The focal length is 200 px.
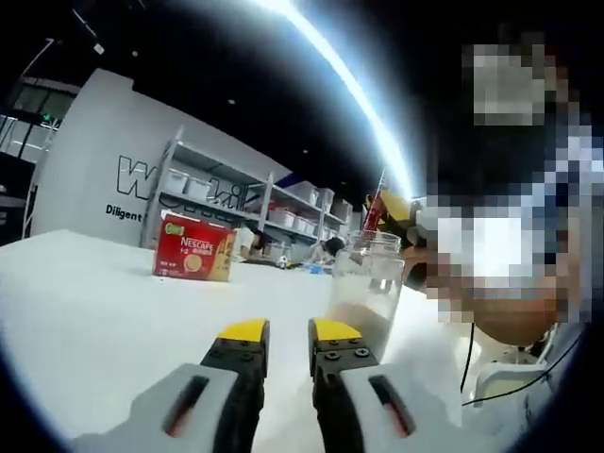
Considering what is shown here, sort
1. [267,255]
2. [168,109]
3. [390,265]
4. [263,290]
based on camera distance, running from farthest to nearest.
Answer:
[267,255], [168,109], [263,290], [390,265]

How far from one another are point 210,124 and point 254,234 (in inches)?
75.70

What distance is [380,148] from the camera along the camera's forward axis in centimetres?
280.0

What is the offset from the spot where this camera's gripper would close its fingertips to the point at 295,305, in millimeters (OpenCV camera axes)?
(4, 150, 372)

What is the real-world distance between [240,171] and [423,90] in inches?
97.23

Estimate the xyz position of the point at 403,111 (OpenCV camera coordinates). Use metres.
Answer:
(1.305, -1.409, 1.834)

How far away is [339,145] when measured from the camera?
2.975 m

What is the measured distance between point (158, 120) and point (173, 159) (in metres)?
0.665

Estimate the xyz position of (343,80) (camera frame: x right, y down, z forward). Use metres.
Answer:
(0.472, -1.432, 1.493)

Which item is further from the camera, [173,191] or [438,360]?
[173,191]

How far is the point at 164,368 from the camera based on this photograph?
0.124 meters

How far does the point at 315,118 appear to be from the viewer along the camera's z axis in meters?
2.403

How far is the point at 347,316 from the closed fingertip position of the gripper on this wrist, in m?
0.083

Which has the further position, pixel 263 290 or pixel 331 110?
pixel 331 110

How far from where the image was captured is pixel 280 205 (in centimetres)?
386.6

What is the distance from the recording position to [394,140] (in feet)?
7.945

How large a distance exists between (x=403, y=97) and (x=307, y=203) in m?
2.417

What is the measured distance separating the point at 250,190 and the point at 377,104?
2377 mm

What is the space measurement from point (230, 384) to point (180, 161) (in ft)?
9.432

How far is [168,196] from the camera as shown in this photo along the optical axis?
2.183 metres

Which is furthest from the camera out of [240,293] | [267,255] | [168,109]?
[267,255]

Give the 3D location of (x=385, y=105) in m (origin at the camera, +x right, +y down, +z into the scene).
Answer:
(1.063, -1.453, 1.836)

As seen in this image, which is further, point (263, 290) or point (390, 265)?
point (263, 290)

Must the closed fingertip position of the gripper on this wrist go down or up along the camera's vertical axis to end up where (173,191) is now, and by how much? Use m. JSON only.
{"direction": "up", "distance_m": 0.444}

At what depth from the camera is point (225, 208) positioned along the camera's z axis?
2317 mm

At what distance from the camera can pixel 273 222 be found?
9.976 feet

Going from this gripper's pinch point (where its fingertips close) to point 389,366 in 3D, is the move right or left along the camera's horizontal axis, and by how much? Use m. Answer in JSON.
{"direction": "right", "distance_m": 0.038}
